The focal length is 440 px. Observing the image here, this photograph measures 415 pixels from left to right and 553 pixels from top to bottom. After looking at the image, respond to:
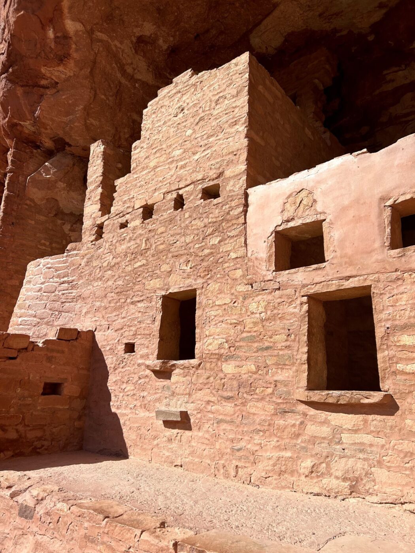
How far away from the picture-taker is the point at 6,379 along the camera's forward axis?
17.7ft

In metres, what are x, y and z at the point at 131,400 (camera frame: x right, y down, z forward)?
(-0.96, 1.56, 5.54)

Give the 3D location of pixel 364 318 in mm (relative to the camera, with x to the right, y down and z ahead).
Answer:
(2184, 581, 6152)

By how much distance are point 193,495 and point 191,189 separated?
3.50 meters

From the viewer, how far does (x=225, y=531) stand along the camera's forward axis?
9.23 feet

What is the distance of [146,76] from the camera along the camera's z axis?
9797mm

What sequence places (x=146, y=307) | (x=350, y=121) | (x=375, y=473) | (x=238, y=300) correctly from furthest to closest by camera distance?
(x=350, y=121), (x=146, y=307), (x=238, y=300), (x=375, y=473)

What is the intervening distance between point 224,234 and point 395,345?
7.33 feet

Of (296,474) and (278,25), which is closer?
(296,474)

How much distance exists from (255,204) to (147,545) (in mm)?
3353

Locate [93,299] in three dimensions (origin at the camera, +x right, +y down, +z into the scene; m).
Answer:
(-1.74, 0.35, 6.70)

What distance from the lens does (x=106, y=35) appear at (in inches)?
355

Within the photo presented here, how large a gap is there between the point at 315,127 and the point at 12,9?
22.5ft

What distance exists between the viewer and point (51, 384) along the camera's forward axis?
5.95m

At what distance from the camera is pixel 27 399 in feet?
18.3

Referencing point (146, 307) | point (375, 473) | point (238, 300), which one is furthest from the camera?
point (146, 307)

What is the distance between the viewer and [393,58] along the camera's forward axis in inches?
321

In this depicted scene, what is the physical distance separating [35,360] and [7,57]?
7094 mm

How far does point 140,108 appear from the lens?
9.95m

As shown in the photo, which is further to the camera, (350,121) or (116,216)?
(350,121)

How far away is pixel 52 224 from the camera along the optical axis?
10.5 m

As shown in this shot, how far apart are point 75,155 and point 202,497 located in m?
8.69

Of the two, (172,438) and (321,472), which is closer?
(321,472)
